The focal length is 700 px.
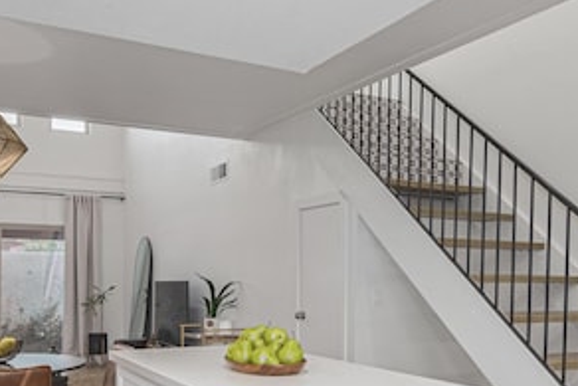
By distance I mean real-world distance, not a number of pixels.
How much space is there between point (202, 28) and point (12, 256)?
812 centimetres

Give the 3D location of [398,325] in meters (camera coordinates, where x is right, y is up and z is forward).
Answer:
(0.85, -1.03, 5.29)

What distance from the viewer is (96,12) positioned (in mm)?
2756

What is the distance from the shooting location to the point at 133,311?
10095mm

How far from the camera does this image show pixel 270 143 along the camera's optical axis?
6440 mm

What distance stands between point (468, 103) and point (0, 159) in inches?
135

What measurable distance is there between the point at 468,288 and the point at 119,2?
7.25 ft

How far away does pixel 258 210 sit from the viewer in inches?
264

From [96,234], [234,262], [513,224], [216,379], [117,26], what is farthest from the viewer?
[96,234]

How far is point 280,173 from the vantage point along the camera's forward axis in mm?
6231

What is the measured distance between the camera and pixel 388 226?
455 centimetres

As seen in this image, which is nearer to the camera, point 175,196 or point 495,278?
point 495,278

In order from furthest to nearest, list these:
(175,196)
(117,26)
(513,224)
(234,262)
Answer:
1. (175,196)
2. (234,262)
3. (513,224)
4. (117,26)

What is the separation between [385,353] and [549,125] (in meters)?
2.01

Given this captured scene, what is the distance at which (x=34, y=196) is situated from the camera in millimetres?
10208

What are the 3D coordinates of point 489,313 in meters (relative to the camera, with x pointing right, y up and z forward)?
(1.03, -0.62, 3.47)

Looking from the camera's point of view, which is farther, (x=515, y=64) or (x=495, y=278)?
(x=515, y=64)

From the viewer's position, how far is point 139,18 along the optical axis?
9.17ft

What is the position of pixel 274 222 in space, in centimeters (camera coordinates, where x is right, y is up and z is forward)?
(-13, -28, 636)

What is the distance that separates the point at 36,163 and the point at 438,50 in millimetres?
7489

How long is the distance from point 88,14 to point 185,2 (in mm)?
409

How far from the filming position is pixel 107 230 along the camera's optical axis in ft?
34.9

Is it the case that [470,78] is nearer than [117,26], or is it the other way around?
[117,26]
